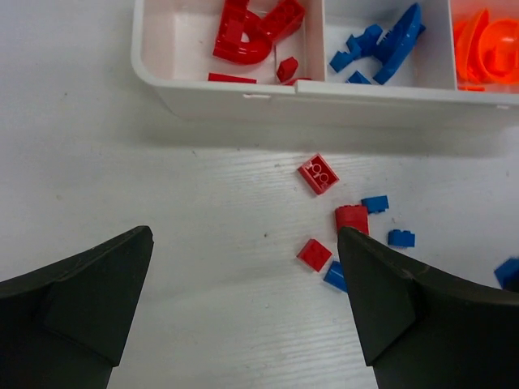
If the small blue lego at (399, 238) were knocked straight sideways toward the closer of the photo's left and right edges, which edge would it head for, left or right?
Right.
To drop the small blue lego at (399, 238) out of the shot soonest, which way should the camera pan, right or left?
Left.
